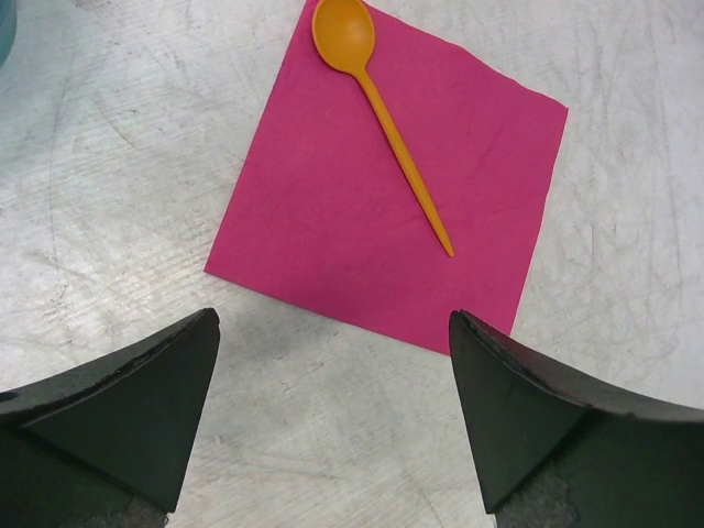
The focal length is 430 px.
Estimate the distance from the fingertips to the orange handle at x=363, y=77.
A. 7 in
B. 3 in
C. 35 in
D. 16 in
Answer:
A.
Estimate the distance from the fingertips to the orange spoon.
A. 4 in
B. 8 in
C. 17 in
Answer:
B.
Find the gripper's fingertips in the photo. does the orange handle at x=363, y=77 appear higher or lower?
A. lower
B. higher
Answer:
B.
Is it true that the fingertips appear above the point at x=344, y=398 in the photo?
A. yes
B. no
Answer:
A.
